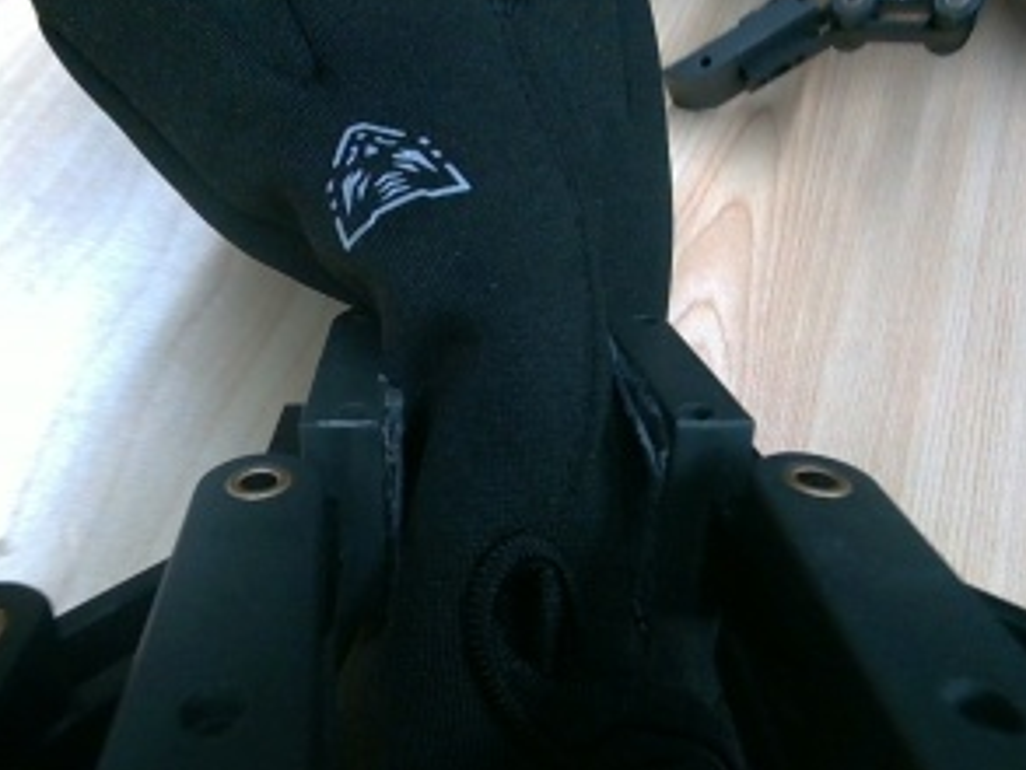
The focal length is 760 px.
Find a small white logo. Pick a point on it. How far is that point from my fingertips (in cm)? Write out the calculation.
Where the fingertips would meet: at (509, 388), depth: about 11.2 cm
Small white logo: at (390, 176), depth: about 9.3 cm
Forward = object depth - fingertip depth = 9.3 - 11.2 = -1.9 cm
Right of the fingertips: about -1.6 cm
Down from the fingertips: about -2.6 cm
Distance = sqrt(forward^2 + right^2 + down^2) = sqrt((-1.9)^2 + (-1.6)^2 + (-2.6)^2) = 3.6 cm
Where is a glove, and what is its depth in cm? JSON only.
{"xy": [488, 218], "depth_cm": 9.2}
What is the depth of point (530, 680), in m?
0.08
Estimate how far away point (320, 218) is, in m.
0.10
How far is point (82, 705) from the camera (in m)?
0.06
